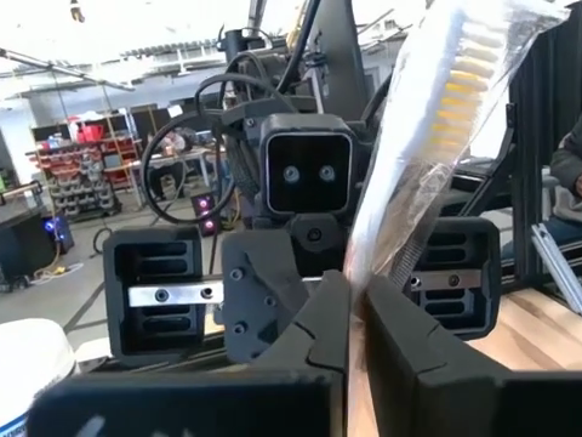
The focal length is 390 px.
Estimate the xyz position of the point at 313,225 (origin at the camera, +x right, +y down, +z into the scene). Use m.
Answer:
(0.012, 0.003, 0.204)

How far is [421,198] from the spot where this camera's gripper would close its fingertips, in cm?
3.4

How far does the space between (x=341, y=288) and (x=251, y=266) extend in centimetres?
8.5

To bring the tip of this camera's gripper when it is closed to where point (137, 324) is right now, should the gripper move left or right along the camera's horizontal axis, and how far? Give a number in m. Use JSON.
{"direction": "left", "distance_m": 0.089}

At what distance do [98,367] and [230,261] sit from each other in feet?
1.636

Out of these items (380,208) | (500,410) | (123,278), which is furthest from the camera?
(123,278)

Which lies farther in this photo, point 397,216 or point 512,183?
point 512,183

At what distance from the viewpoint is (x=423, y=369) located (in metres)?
0.058

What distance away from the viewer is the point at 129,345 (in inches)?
7.23

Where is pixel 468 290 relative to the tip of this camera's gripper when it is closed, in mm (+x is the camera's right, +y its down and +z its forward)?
(75, 18, 90)

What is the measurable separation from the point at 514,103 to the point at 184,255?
50.9cm

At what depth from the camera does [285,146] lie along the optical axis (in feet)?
0.644

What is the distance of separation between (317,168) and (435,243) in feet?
0.235

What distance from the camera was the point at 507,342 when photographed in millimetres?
500

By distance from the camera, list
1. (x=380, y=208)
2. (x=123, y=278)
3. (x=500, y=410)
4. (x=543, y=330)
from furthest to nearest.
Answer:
(x=543, y=330)
(x=123, y=278)
(x=380, y=208)
(x=500, y=410)

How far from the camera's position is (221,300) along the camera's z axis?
0.612 ft

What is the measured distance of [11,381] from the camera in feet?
0.825

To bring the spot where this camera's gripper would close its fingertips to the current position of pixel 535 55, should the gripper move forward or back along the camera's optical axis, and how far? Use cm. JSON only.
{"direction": "forward", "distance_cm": 37.1}

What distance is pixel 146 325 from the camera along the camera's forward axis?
18.9cm

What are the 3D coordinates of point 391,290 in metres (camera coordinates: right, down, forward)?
(0.024, 0.017, 0.091)

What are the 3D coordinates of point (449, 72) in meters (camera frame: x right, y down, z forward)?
(0.045, -0.042, 0.109)

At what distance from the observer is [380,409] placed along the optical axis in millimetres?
79

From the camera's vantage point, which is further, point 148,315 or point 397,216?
point 148,315

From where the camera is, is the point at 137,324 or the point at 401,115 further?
the point at 137,324

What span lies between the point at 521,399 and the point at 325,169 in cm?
17.2

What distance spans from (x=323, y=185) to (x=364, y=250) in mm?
100

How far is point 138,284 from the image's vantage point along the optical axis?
0.615 feet
